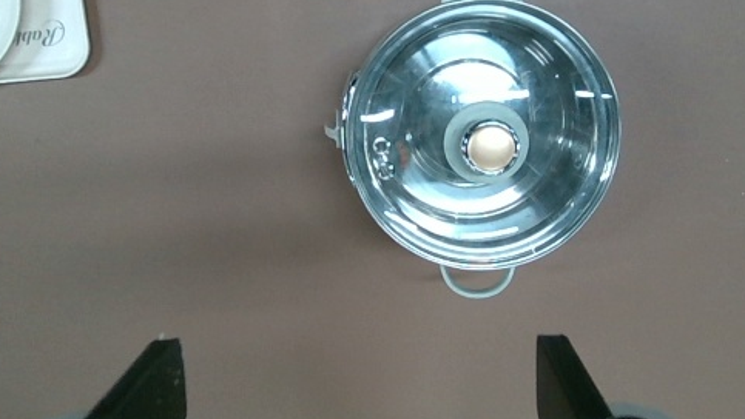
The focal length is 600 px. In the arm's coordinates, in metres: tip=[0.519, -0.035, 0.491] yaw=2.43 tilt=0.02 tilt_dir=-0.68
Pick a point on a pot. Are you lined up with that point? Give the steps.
Pot: pixel (483, 144)
Going straight down, the gripper lands at: (396, 138)
Error right in the picture ≈ 0.072 m
Error up in the picture ≈ 0.011 m
Picture right, in the arm's axes = (cos(yaw), sin(yaw)) = (cos(2.43), sin(2.43)) = (-0.757, 0.653)
Picture up, in the arm's axes = (-sin(yaw), cos(yaw)) = (-0.653, -0.757)
Move = error right · picture right + error up · picture up = 0.072 · (-0.757, 0.653) + 0.011 · (-0.653, -0.757) = (-0.062, 0.039) m
Goal = tip + move = (0.519, -0.035) + (-0.062, 0.039) = (0.457, 0.004) m
Distance to move = √((-0.062)² + 0.039²) = 0.073 m
Lined up (within 0.02 m)? 0.073 ≥ 0.02, so no
